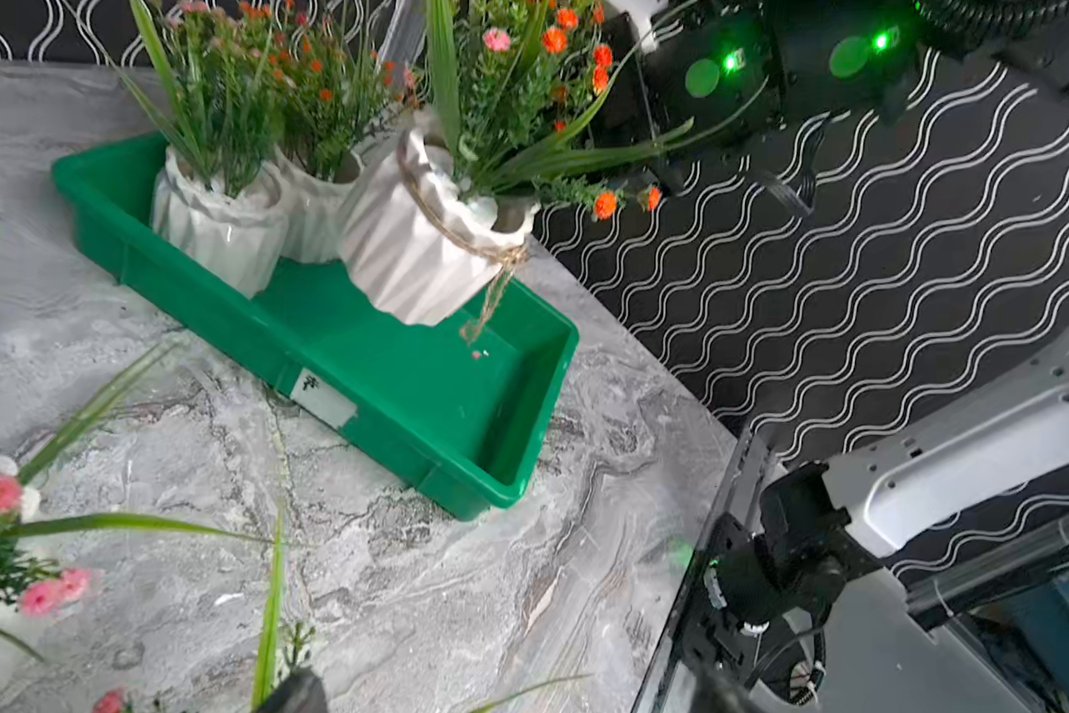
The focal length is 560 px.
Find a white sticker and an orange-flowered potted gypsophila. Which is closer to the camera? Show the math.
White sticker: pixel (315, 393), depth ≈ 40.0 cm
Orange-flowered potted gypsophila: pixel (492, 153), depth ≈ 28.5 cm
Comparison: 28.5 < 40.0
Answer: orange-flowered potted gypsophila
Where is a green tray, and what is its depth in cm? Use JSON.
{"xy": [448, 418], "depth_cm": 49.4}
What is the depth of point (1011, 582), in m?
0.644
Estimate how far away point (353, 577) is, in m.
0.363
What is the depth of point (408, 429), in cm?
38.2
